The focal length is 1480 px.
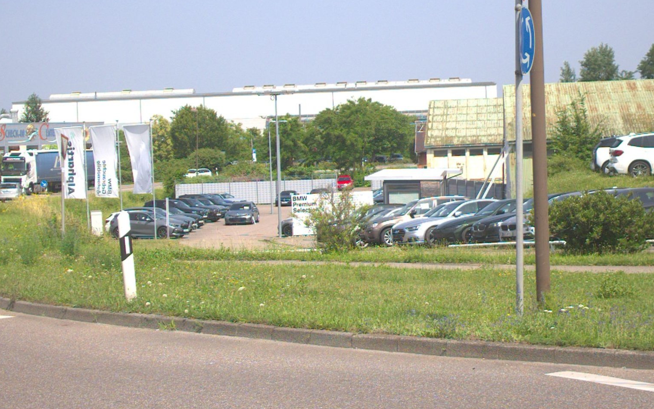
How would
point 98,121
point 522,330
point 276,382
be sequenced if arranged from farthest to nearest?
point 98,121 → point 522,330 → point 276,382

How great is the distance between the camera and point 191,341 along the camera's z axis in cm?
1348

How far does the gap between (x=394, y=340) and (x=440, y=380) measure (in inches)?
71.0

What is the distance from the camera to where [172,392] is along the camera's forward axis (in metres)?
10.4

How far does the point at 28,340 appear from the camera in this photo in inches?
545

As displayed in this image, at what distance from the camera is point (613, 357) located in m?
10.9

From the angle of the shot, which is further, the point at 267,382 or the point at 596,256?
the point at 596,256

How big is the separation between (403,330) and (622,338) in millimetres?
1859

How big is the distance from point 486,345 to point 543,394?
1964mm

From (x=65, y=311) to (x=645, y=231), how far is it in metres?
14.0

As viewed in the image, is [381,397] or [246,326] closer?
[381,397]

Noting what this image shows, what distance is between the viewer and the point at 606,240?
1074 inches

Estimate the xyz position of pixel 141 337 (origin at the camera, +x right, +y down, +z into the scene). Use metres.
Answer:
(-1.73, 1.23, 13.84)

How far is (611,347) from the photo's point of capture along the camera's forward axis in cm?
1115

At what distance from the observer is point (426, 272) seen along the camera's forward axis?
24.1m

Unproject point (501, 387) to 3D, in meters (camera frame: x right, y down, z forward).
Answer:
(1.20, 1.24, 10.13)

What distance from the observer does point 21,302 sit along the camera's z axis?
17.4 metres

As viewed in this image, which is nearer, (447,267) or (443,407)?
(443,407)

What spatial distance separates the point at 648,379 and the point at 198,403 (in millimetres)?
3158

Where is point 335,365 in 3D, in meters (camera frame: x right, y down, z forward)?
(0.07, 1.25, 11.56)

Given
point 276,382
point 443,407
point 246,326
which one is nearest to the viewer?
point 443,407

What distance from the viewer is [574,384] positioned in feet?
33.5

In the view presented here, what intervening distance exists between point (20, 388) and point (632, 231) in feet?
59.3
